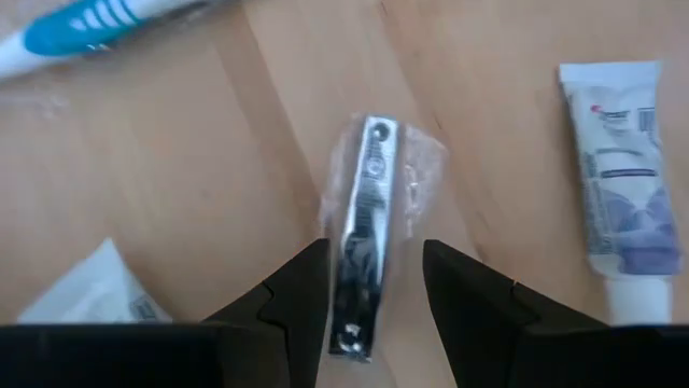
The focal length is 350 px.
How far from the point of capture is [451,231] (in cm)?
12.9

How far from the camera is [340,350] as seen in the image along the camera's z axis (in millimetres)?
114

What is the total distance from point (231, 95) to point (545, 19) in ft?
0.417

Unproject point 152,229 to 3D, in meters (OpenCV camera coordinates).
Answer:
(-0.066, 0.011, 0.117)

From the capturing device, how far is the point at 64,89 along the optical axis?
117 mm

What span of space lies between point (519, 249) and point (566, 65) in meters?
0.076

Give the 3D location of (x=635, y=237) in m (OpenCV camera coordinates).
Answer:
(0.098, 0.014, 0.118)

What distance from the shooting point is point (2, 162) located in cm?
11.3

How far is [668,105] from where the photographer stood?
144 mm

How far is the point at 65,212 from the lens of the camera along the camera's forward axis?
0.375 feet

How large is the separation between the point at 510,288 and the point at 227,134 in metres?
0.100

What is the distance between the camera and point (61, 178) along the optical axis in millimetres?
115

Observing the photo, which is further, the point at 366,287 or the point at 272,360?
the point at 366,287

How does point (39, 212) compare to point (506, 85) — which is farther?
point (506, 85)

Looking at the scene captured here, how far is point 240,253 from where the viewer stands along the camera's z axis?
0.120m

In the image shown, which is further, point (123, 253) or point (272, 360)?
point (123, 253)

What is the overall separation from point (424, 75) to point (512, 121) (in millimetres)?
39
